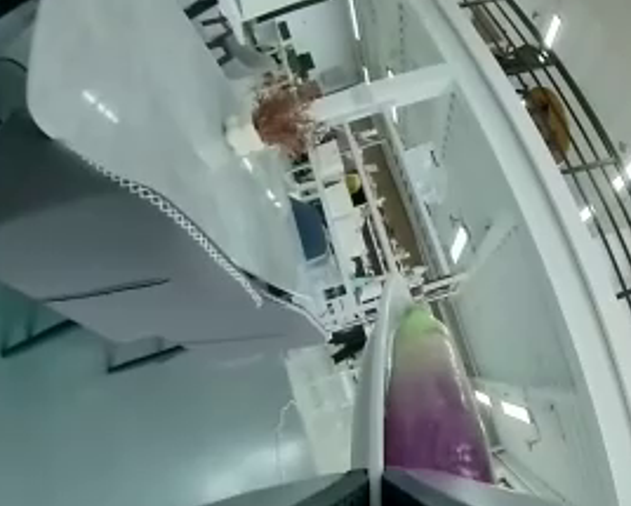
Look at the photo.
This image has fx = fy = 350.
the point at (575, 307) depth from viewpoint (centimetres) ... 239
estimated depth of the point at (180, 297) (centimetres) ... 52
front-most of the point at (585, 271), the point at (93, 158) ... point at (93, 158)
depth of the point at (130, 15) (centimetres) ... 56
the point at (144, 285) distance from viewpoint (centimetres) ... 49
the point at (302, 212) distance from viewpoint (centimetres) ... 158
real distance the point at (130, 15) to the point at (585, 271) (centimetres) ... 315
